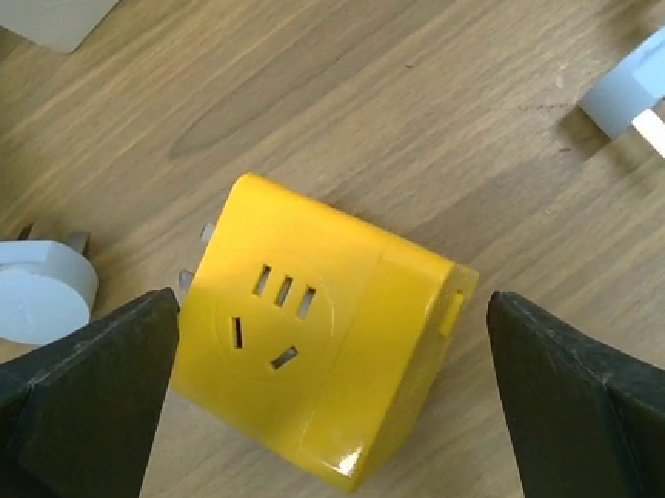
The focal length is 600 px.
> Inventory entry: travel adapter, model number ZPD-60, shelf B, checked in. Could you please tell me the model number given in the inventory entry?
The model number is ZPD-60.
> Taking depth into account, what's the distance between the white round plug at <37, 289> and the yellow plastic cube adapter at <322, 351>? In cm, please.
10.0 centimeters
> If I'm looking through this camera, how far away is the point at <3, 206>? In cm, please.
22.4 centimeters
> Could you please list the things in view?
In view are a yellow socket adapter, a pale rounded plug on the left, part of a pale blue object on the right, the corner of a light grey object at the top left, and two dark gripper fingers, all over a wood-grain surface.
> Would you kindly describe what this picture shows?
A yellow block-shaped socket adapter sits on a wood-grain surface between two dark gripper fingers, with a few pale objects partly visible around the edges.
